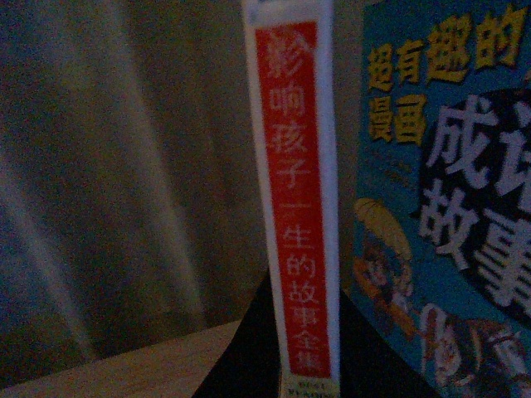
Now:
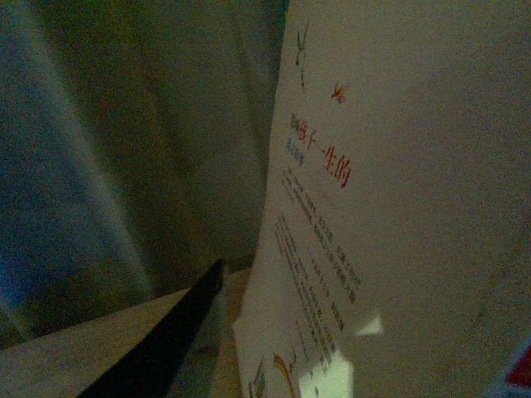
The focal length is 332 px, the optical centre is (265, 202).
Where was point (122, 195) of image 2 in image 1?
[187, 229]
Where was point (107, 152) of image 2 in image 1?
[180, 191]
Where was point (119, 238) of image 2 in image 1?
[179, 267]
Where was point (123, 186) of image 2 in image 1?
[189, 221]
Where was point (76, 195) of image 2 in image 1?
[149, 227]
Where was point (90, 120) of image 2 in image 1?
[170, 164]
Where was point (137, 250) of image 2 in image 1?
[194, 279]
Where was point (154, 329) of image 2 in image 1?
on the gripper
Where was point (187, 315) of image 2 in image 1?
on the gripper
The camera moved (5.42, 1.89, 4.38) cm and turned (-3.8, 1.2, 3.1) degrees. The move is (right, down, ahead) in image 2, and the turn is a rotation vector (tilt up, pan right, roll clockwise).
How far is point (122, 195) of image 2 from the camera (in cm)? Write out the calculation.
In image 1: (187, 229)
Lens distortion: small
Corrected for the turn = (187, 229) rotated by (3.8, -1.2, -3.1) degrees = (181, 211)
Shift in x = 181 − 122 = 59 px
Pixels from centre = 181 − 265 = -84 px
Depth = (focal length × move right − pixels from centre × move ahead) ÷ shift = (332 × 5.42 − (-84) × 4.38) ÷ 59 = (1799.44 − (-367.92)) ÷ 59 = 2167.36 ÷ 59 = 36.7 cm
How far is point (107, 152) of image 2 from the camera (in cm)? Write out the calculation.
In image 1: (180, 191)
Lens distortion: small
Corrected for the turn = (180, 191) rotated by (3.8, -1.2, -3.1) degrees = (171, 174)
Shift in x = 171 − 107 = 64 px
Pixels from centre = 171 − 265 = -94 px
Depth = (focal length × move right − pixels from centre × move ahead) ÷ shift = (332 × 5.42 − (-94) × 4.38) ÷ 64 = (1799.44 − (-411.72)) ÷ 64 = 2211.16 ÷ 64 = 34.5 cm
